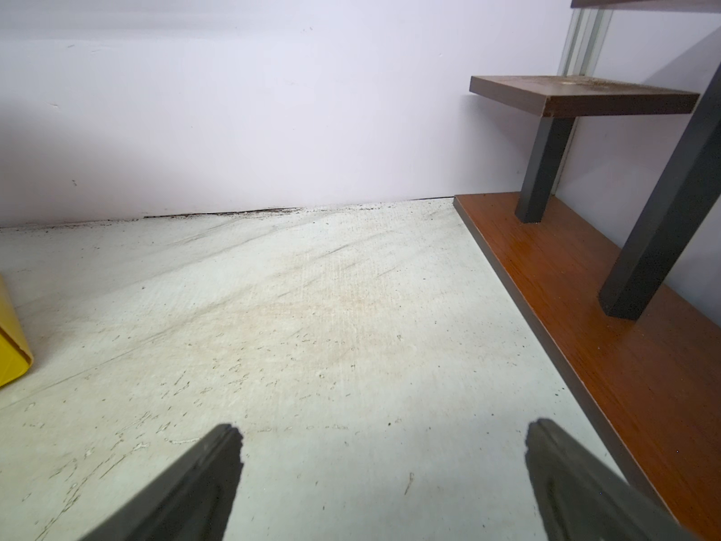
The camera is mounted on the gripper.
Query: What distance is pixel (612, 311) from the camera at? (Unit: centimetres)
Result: 24.7 centimetres
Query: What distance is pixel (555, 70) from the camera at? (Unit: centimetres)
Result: 37.8 centimetres
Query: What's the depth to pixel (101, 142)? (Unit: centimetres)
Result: 39.6 centimetres
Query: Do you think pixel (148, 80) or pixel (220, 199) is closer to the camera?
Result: pixel (148, 80)
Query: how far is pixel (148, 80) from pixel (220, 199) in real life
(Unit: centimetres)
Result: 14.5 centimetres
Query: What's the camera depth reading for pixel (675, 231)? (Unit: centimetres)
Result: 19.6 centimetres
